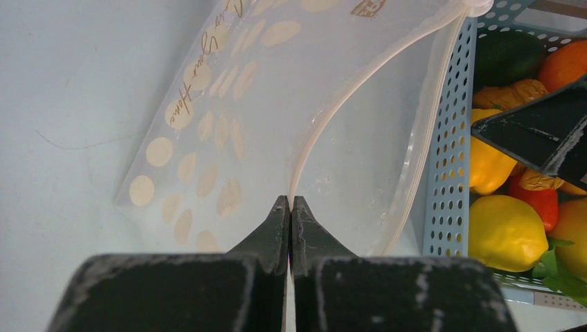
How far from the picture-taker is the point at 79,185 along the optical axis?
299mm

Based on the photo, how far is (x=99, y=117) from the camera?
1.021 feet

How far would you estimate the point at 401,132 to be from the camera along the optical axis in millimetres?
343

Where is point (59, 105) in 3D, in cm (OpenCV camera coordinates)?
(-24.7, -6.4, 30.9)

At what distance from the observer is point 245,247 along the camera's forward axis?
0.277 ft

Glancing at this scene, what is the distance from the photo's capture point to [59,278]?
0.932 feet

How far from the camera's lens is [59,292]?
0.926ft

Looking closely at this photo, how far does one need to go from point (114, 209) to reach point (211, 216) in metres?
0.097

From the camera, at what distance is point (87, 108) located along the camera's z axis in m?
0.311

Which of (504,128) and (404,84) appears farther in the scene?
(404,84)

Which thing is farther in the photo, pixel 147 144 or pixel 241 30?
pixel 241 30

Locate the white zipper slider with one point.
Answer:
[478, 5]

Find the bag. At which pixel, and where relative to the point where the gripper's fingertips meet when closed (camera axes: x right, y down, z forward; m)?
(208, 131), offset (-0.093, -0.056, 0.172)

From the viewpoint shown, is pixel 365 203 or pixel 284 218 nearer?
pixel 284 218

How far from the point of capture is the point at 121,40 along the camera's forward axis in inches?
12.88

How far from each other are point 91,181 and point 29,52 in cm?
15.7

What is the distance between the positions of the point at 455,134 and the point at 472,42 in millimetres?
92

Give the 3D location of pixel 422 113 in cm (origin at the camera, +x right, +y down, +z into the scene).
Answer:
(14.8, -6.1, 34.6)

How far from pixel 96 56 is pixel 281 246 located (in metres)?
0.348
